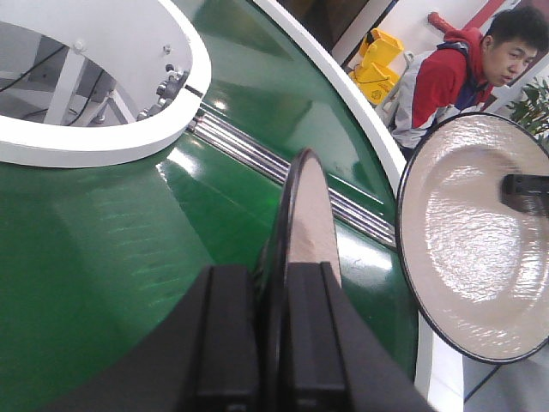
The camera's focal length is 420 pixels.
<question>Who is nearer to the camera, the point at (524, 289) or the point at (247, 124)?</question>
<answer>the point at (524, 289)</answer>
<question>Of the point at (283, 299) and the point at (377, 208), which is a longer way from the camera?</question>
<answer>the point at (377, 208)</answer>
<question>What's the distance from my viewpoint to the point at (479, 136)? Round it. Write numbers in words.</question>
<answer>thirty-nine centimetres</answer>
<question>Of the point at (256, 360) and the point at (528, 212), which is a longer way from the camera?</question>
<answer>the point at (528, 212)</answer>
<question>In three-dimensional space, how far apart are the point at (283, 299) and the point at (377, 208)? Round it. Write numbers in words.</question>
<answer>eighty-four centimetres</answer>
